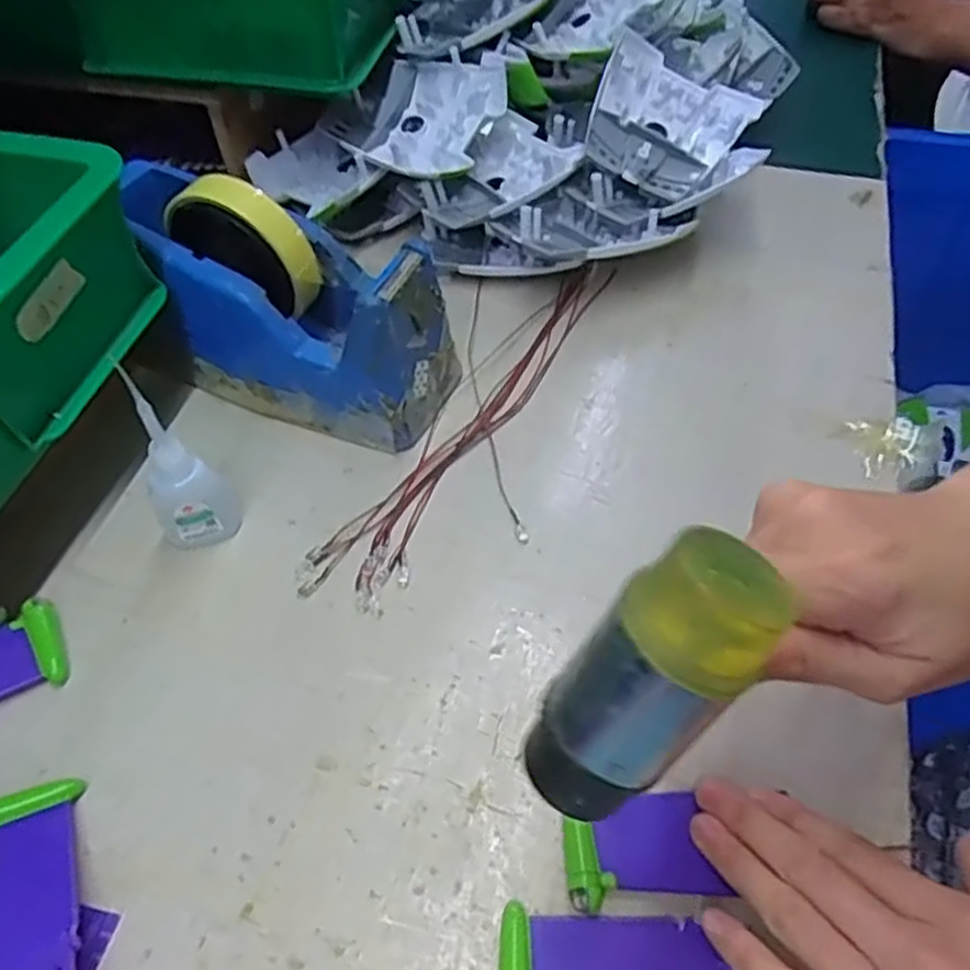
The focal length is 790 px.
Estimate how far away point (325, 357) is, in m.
0.390
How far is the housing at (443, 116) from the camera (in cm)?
51.2
